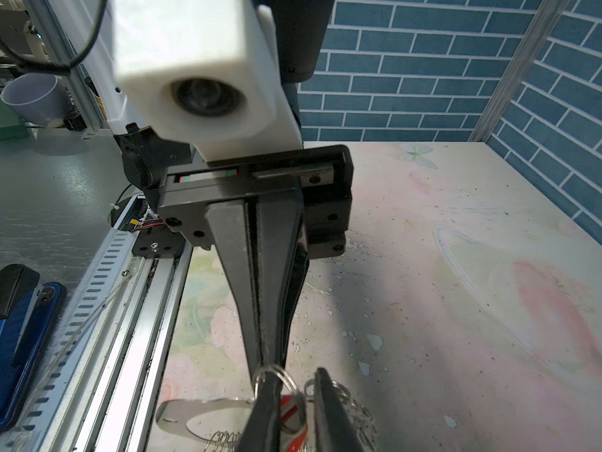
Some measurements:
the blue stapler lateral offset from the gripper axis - 303 millimeters to the left.
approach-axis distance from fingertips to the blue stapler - 151 millimeters.
